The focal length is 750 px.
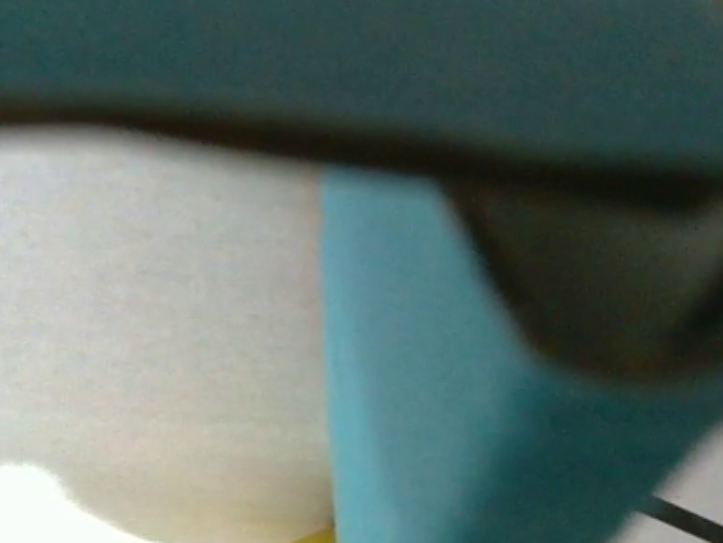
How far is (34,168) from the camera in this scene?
0.480ft

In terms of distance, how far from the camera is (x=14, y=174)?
14.7 cm

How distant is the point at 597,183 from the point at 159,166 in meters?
0.08

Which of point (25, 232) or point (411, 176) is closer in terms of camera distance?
point (411, 176)

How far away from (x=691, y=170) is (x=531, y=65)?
0.04m

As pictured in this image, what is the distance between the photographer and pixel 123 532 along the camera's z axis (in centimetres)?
12.9

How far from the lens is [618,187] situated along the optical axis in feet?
0.44

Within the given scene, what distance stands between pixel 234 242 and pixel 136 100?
0.03 metres

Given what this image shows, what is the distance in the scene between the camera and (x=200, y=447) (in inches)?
5.33

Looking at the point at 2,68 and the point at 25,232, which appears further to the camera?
the point at 25,232

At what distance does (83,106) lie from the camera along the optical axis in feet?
0.42

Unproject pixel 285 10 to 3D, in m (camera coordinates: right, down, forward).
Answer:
(-0.014, -0.047, 0.134)

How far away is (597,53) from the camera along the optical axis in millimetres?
145

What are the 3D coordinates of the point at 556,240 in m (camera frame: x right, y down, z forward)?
(0.033, -0.005, 0.126)

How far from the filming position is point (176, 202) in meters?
0.15

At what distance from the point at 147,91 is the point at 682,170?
100 millimetres

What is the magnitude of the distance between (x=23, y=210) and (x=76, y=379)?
0.04m

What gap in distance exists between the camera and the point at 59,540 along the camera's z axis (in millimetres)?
128

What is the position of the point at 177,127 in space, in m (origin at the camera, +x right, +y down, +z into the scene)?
(-0.032, -0.025, 0.132)

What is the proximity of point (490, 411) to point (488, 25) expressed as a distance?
0.08 meters
